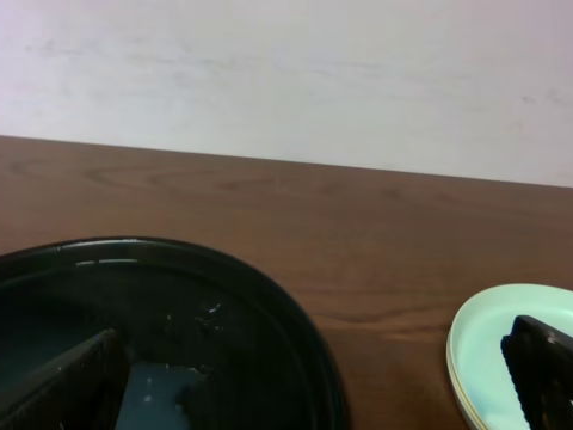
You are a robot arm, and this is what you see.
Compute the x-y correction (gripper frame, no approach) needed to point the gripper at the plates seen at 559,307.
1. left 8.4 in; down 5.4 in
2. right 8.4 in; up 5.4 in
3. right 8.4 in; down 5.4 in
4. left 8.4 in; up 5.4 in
3.
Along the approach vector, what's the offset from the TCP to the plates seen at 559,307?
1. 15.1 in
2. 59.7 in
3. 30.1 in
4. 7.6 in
4.
